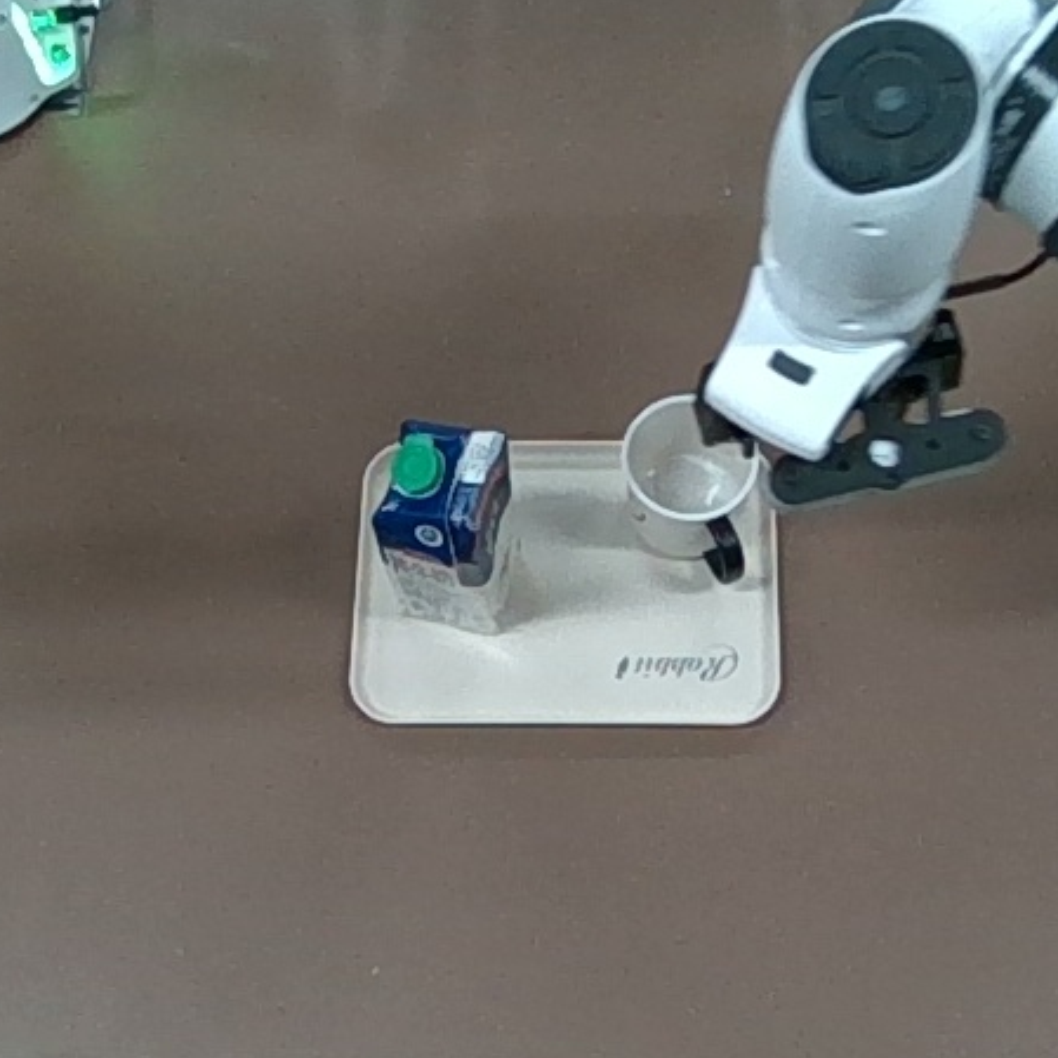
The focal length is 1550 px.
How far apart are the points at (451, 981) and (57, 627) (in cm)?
39.0
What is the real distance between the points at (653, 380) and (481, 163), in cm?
23.9
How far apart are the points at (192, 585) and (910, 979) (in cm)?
58.2
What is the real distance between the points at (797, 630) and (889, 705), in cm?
8.4
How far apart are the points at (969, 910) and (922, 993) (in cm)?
6.5
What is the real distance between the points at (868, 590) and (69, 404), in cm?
62.6
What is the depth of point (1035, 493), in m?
1.153
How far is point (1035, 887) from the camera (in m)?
1.053
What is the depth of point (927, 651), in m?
1.111
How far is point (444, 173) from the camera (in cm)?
126.2
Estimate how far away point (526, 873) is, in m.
1.064
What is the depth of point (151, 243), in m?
1.250
